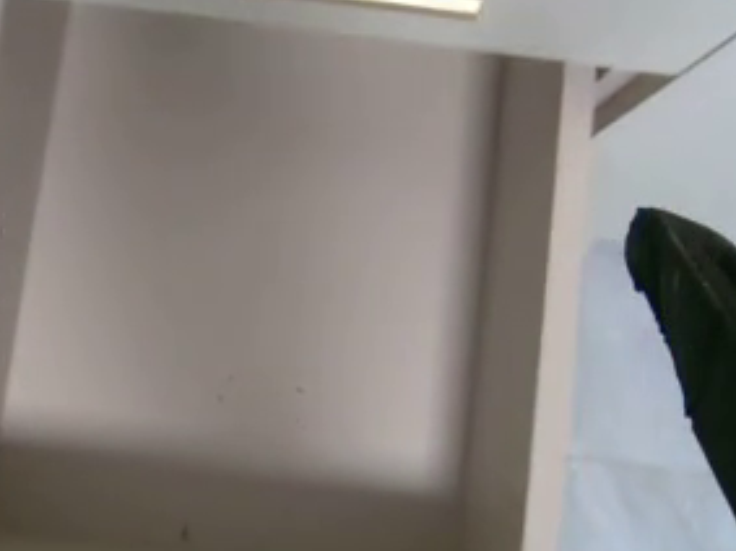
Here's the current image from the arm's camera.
<question>How far into the scene is the empty open drawer at pixel <256, 305>, counting from the camera in centimeters? Just the number.</question>
<answer>56.5</answer>
